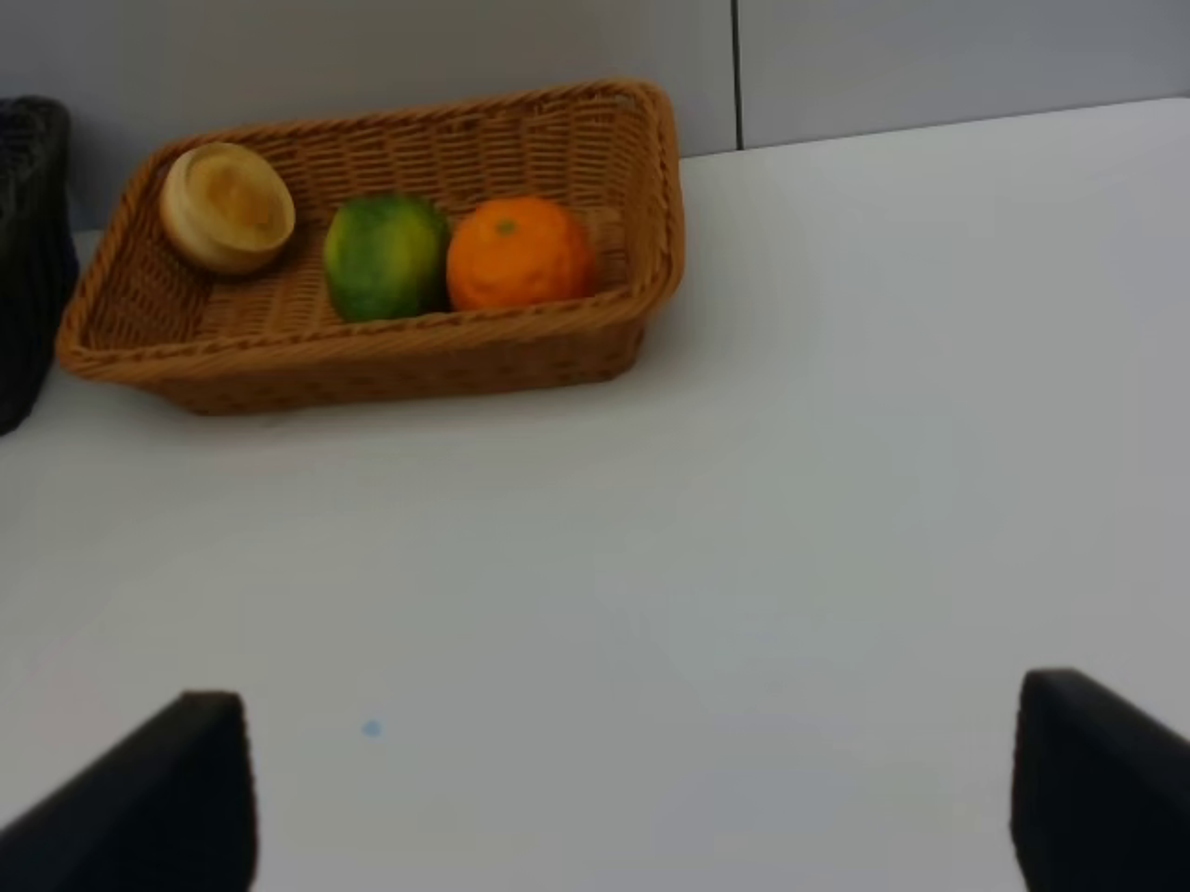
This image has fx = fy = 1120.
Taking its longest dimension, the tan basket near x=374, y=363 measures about 30 cm.
